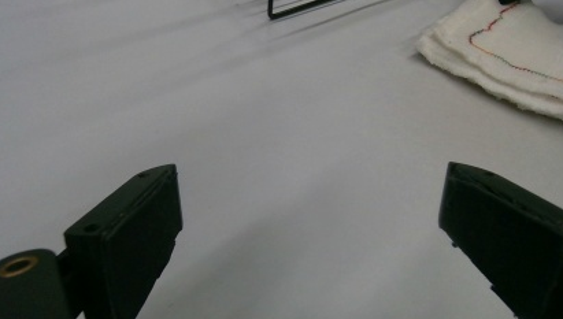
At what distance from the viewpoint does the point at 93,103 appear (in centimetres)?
18.0

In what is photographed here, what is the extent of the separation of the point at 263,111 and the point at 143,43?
0.11m

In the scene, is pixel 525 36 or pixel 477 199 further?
pixel 525 36

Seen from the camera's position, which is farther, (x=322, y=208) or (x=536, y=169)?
(x=536, y=169)

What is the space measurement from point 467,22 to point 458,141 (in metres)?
0.13

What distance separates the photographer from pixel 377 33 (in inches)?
10.23

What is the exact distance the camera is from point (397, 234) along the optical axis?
5.95 inches

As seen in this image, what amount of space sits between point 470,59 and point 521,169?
93 millimetres

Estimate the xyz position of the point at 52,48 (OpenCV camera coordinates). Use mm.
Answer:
(-160, -77, 205)

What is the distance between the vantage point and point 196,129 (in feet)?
0.58

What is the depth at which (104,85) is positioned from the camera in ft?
0.62

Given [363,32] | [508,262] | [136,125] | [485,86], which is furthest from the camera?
[363,32]

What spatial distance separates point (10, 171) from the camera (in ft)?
0.49

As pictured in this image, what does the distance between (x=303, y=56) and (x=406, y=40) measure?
0.10 m

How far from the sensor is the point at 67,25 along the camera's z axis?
22.1cm

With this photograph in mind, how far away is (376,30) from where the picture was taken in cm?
26.2

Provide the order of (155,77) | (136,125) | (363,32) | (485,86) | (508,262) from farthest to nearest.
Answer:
(363,32) → (485,86) → (155,77) → (136,125) → (508,262)

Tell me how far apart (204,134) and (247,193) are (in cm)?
4.7

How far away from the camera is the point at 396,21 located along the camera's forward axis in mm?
276

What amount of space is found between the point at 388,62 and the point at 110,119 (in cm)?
20.4

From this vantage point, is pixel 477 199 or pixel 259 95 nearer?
pixel 477 199

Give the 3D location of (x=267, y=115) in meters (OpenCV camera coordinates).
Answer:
(-0.009, -0.028, 0.189)

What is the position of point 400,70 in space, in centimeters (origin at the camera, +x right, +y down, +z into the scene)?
(9.3, -7.0, 23.2)
